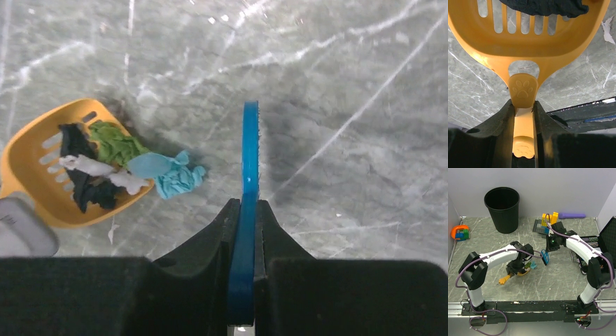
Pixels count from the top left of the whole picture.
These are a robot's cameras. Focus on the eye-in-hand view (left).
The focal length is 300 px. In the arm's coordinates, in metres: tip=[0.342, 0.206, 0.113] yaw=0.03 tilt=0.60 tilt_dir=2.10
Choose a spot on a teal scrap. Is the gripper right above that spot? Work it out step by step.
Teal scrap: at (168, 175)
Where the gripper would land: (294, 148)
Error right in the image ≈ -0.104 m
Error up in the image ≈ -0.027 m
Image right, in the arm's axes = (cos(yaw), sin(yaw)) = (cos(0.03), sin(0.03)) = (1.000, 0.030)
Image up, in the arm's axes = (-sin(yaw), cos(yaw)) = (-0.030, 1.000)
Move = error right × image right + error up × image up = -0.104 × (1.000, 0.030) + (-0.027) × (-0.030, 1.000) = (-0.103, -0.030) m
New position = tip + move = (0.342, 0.206) + (-0.103, -0.030) = (0.239, 0.176) m
Distance to move = √((-0.103)² + (-0.030)²) = 0.107 m
Lined up (within 0.02 m)? 0.107 ≥ 0.02, so no
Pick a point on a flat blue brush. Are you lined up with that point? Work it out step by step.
Flat blue brush: at (250, 154)
Where the gripper would land: (294, 148)
Error right in the image ≈ 0.000 m
Error up in the image ≈ 0.025 m
Image right, in the arm's axes = (cos(yaw), sin(yaw)) = (cos(0.03), sin(0.03)) = (1.000, 0.030)
Image up, in the arm's axes = (-sin(yaw), cos(yaw)) = (-0.030, 1.000)
Move = error right × image right + error up × image up = 0.000 × (1.000, 0.030) + 0.025 × (-0.030, 1.000) = (-0.001, 0.025) m
New position = tip + move = (0.342, 0.206) + (-0.001, 0.025) = (0.341, 0.231) m
Distance to move = √((-0.001)² + 0.025²) = 0.025 m
Lined up (within 0.02 m)? 0.025 ≥ 0.02, so no
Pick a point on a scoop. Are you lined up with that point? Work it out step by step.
Scoop: at (28, 182)
Where the gripper would land: (294, 148)
Error right in the image ≈ -0.232 m
Error up in the image ≈ -0.037 m
Image right, in the arm's axes = (cos(yaw), sin(yaw)) = (cos(0.03), sin(0.03)) = (1.000, 0.030)
Image up, in the arm's axes = (-sin(yaw), cos(yaw)) = (-0.030, 1.000)
Move = error right × image right + error up × image up = -0.232 × (1.000, 0.030) + (-0.037) × (-0.030, 1.000) = (-0.231, -0.044) m
New position = tip + move = (0.342, 0.206) + (-0.231, -0.044) = (0.111, 0.162) m
Distance to move = √((-0.231)² + (-0.044)²) = 0.235 m
Lined up (within 0.02 m)? 0.235 ≥ 0.02, so no
